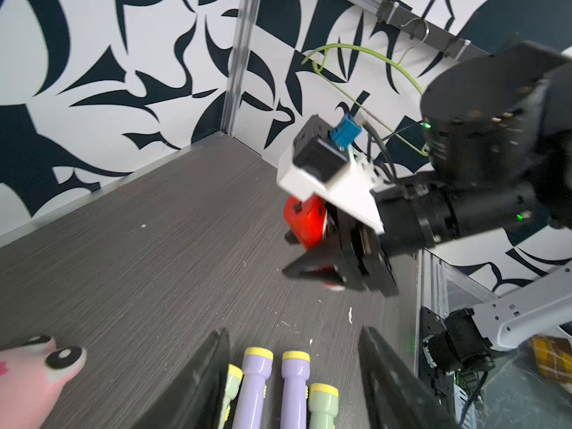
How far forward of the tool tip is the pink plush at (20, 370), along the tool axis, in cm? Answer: 8.6 cm
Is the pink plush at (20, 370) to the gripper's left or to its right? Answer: left
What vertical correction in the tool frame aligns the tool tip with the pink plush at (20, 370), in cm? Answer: 16.3 cm down
